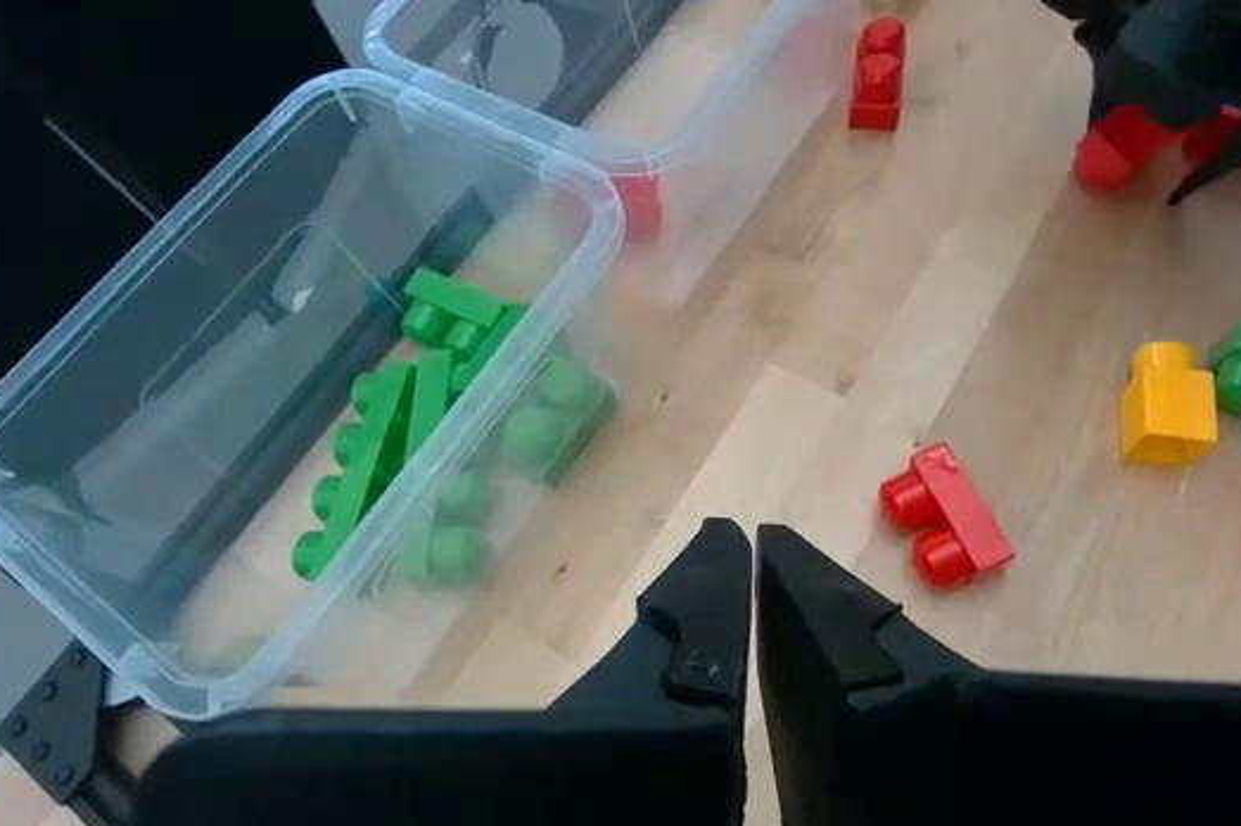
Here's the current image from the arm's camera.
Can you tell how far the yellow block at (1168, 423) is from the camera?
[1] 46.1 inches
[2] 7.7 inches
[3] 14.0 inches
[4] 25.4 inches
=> [3]
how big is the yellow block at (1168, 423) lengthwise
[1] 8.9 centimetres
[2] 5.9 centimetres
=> [2]
